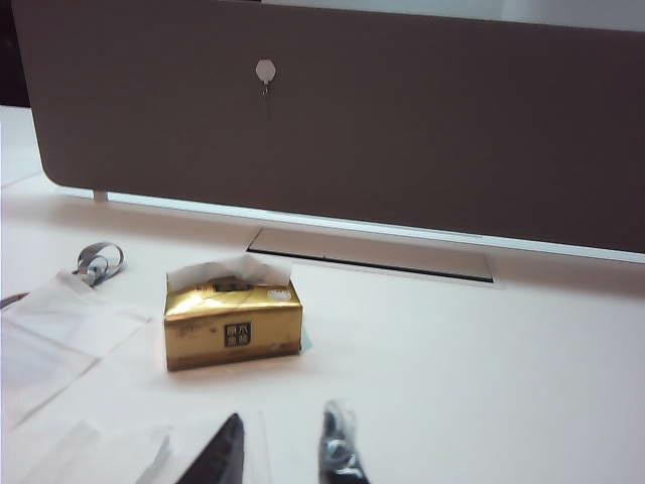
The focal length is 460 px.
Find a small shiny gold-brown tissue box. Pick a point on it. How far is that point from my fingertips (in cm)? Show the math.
Where the fingertips would meet: at (285, 419), depth ≈ 9.6 cm
Small shiny gold-brown tissue box: at (232, 326), depth ≈ 45.0 cm
Ahead = object depth − fingertip depth = 45.0 − 9.6 = 35.4 cm
Right of the fingertips ≈ -8.5 cm
Down from the fingertips ≈ 4.7 cm
Distance = √(ahead² + right² + down²) = √(35.4² + (-8.5)² + 4.7²) = 36.7 cm
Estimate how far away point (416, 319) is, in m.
0.564
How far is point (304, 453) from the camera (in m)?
0.373
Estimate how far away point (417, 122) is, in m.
0.703
